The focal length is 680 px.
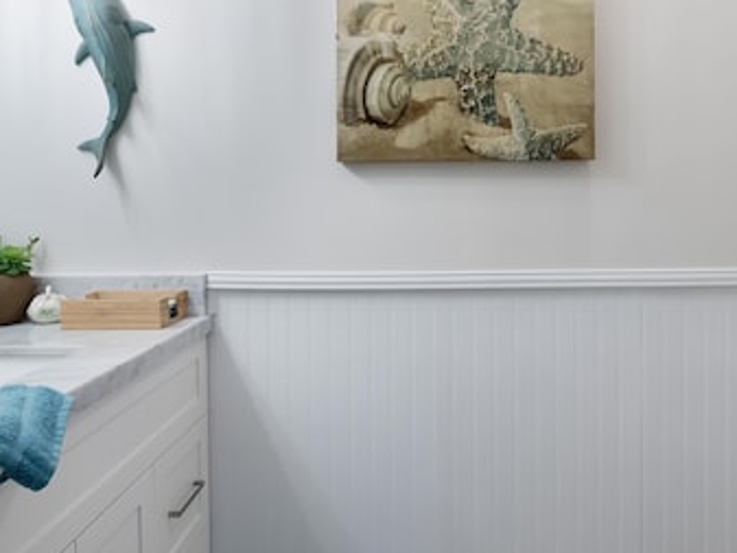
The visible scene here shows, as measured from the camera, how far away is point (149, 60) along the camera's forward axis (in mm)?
1783

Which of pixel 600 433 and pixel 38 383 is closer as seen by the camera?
pixel 38 383

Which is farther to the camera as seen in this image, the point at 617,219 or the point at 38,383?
the point at 617,219

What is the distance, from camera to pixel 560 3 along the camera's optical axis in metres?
1.60

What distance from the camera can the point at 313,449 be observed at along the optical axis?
184 cm

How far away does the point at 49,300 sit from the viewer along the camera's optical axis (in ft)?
5.85

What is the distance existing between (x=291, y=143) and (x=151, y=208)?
41 cm

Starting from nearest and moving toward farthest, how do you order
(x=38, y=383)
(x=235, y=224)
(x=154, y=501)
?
(x=38, y=383) → (x=154, y=501) → (x=235, y=224)

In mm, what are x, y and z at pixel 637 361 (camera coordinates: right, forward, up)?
(692, 1732, -214)

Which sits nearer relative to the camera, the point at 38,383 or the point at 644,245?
the point at 38,383

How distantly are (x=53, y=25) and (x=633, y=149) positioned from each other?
61.3 inches

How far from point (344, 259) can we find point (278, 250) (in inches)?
6.9

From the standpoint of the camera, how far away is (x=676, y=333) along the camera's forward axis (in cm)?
171

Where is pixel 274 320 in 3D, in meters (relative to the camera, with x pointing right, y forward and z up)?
(-0.24, 1.83, -0.11)

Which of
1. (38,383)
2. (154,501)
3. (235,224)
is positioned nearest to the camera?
(38,383)

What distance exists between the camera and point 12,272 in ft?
5.81

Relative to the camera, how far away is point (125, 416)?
4.59 ft

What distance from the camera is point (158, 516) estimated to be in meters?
1.55

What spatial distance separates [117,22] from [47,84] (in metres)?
0.27

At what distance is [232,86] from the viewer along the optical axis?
69.5 inches

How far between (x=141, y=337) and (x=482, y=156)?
35.8 inches

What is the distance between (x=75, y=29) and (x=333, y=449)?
4.26ft

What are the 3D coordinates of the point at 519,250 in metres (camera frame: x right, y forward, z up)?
(0.39, 1.72, 0.07)
